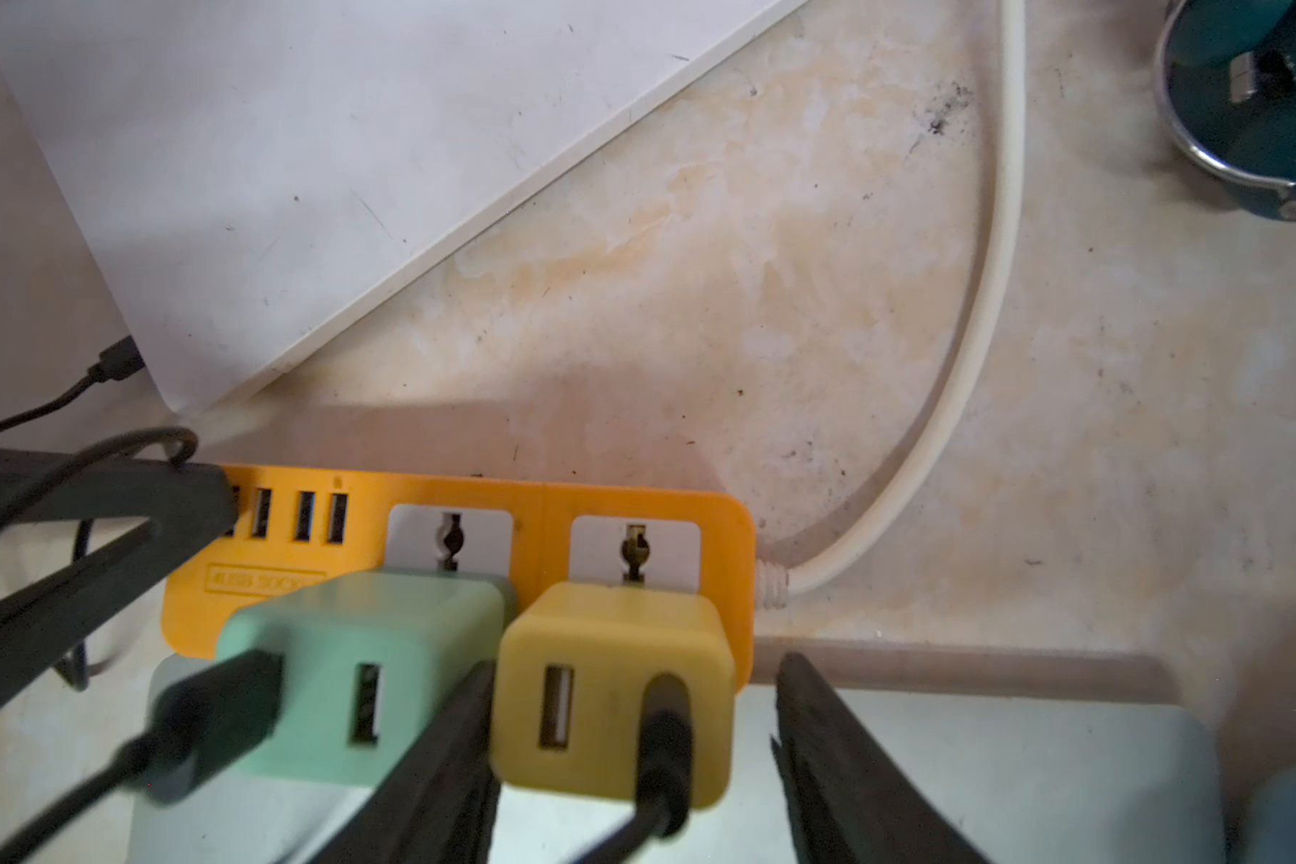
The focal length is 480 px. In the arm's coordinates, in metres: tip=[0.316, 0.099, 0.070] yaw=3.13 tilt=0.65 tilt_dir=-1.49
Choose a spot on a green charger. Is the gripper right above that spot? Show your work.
Green charger: at (378, 637)
Going straight down, the gripper lands at: (636, 701)
Offset right in the image ~ -0.044 m
Offset up in the image ~ 0.013 m
Image right, in the arm's axes = (cos(yaw), sin(yaw)) = (cos(3.13), sin(3.13)) = (-1.000, 0.012)
Image up, in the arm's axes = (-sin(yaw), cos(yaw)) = (-0.012, -1.000)
Move = offset right * image right + offset up * image up = -0.044 * (-1.000, 0.012) + 0.013 * (-0.012, -1.000) = (0.044, -0.014) m
Target = tip + move = (0.316, 0.099) + (0.044, -0.014) = (0.360, 0.085) m
Distance to move = sqrt(0.044**2 + (-0.014)**2) = 0.046 m
Lined up (within 0.02 m)? 0.046 >= 0.02, so no
